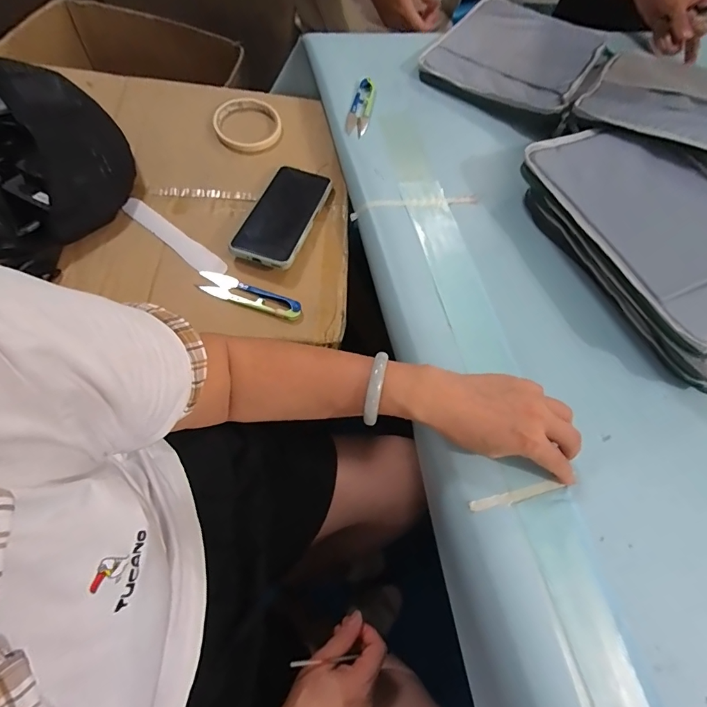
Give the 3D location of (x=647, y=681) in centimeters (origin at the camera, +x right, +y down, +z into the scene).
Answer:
(23.2, 25.9, 31.7)

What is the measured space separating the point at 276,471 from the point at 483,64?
662 millimetres

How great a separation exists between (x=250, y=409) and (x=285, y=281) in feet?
0.550

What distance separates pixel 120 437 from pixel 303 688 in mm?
326

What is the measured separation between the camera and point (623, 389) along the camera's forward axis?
42.8 cm

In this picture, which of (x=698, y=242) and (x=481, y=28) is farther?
(x=481, y=28)

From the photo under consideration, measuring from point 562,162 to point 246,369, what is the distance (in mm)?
445

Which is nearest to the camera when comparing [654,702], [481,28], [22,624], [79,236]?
[22,624]

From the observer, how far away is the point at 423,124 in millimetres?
566

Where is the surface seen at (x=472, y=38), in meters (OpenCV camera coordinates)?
(0.187, -0.496, 0.632)

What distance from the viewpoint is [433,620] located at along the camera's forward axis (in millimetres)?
887

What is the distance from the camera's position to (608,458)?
39.2 centimetres

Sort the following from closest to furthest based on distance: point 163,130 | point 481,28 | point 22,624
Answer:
1. point 22,624
2. point 163,130
3. point 481,28

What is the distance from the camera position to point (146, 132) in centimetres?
54.0

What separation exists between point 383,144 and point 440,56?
21.8cm

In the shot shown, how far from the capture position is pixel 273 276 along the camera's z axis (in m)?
0.463

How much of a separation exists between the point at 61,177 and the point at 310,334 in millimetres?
303

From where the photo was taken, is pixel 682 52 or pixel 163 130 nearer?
pixel 163 130

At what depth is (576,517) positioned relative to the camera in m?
0.365

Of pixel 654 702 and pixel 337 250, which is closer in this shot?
pixel 654 702

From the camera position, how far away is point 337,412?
37.1cm

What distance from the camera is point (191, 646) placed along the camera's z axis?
1.141 feet

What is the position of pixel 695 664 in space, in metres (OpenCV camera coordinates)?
(0.280, 0.255, 0.329)
